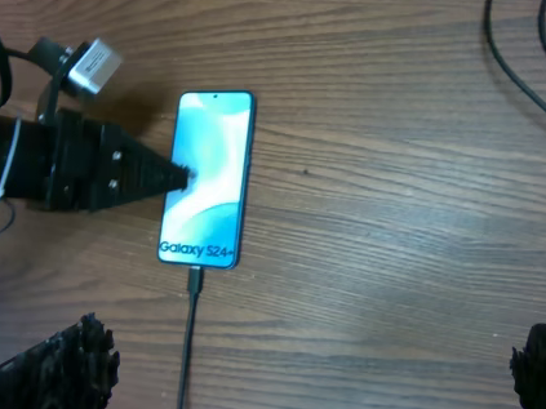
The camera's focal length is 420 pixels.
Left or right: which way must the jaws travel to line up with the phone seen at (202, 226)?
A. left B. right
A.

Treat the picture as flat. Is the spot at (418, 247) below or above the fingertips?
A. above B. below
A.

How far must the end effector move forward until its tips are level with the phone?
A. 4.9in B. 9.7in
B.

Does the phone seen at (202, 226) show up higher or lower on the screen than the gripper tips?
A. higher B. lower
A.

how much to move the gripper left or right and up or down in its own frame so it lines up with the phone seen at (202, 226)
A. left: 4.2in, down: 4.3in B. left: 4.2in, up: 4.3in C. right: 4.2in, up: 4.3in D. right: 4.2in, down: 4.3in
A.

